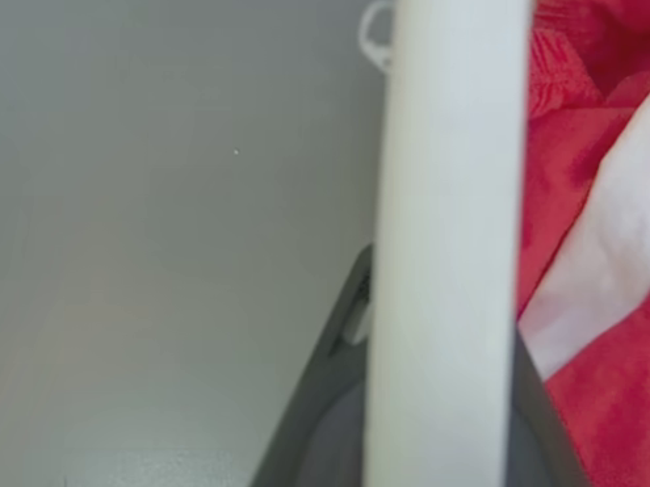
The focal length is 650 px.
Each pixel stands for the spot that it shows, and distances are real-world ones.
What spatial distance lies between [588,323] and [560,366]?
1.1 centimetres

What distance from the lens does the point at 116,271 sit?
0.19m

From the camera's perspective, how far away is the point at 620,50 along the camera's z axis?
135mm

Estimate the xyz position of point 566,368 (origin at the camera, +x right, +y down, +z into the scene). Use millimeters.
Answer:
(49, 26, 127)

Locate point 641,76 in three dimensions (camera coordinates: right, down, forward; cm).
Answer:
(6.6, -3.5, 12.7)

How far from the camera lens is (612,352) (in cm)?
12.2

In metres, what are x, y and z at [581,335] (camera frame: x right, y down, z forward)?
(0.051, 0.019, 0.125)

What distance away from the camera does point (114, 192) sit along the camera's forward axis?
190 mm

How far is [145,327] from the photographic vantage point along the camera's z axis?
19.2 cm

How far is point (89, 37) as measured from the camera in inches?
7.42

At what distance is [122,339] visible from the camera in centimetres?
19.2

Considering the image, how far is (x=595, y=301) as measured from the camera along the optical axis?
123 millimetres

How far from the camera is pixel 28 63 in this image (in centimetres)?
18.9
